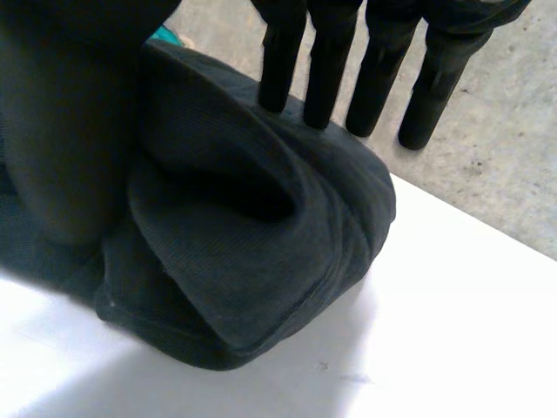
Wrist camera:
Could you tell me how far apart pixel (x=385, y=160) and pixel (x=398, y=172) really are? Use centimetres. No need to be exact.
3 cm
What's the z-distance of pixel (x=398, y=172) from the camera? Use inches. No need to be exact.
24 in
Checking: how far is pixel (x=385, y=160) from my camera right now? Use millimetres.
615 mm
